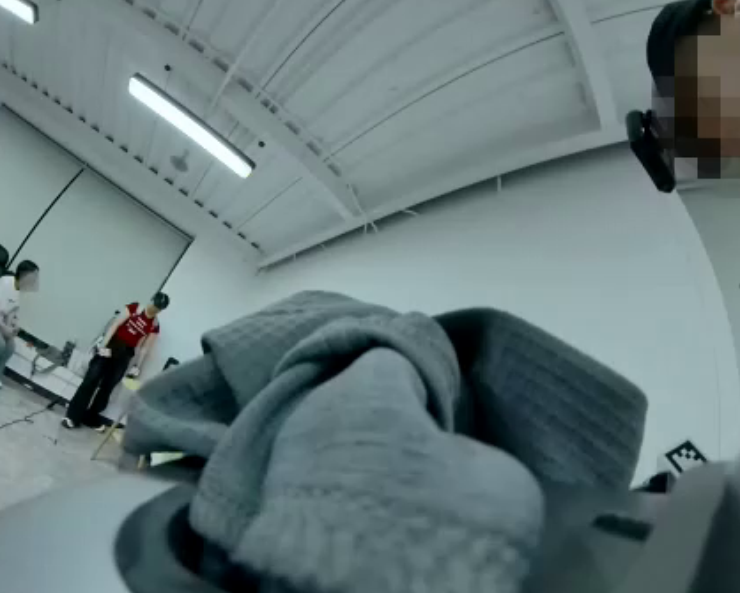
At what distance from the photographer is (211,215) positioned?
8.022 ft

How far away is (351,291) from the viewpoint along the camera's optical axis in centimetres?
175.5

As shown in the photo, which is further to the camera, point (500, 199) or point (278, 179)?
point (278, 179)

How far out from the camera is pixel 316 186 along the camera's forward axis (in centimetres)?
179.0

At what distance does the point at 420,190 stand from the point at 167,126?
2009 millimetres

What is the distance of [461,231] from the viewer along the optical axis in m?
1.50

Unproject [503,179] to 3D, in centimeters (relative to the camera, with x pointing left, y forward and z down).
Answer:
(-81.3, 152.0, -69.8)

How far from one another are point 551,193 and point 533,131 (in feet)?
1.23

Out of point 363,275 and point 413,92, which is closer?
point 413,92

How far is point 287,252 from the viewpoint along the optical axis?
2.51 m

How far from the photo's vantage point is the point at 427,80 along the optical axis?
122.6 cm

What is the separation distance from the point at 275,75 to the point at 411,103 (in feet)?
2.65

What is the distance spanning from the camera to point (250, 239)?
2722 mm

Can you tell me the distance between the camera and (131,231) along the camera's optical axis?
1.87 metres

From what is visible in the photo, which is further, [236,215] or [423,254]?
[236,215]

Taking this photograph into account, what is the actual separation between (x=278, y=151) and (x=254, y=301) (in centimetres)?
154.5

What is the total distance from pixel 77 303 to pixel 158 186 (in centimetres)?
135.6

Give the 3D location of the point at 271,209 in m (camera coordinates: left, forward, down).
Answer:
(0.860, 2.248, -0.799)

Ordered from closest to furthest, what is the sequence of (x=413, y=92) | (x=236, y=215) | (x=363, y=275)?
(x=413, y=92), (x=363, y=275), (x=236, y=215)

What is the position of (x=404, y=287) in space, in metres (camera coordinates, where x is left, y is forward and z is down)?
(-0.194, 1.515, -0.050)

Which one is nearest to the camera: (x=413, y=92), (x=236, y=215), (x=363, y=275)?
(x=413, y=92)

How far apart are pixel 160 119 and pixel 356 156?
62.71 inches

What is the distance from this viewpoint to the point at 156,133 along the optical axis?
5.303 ft
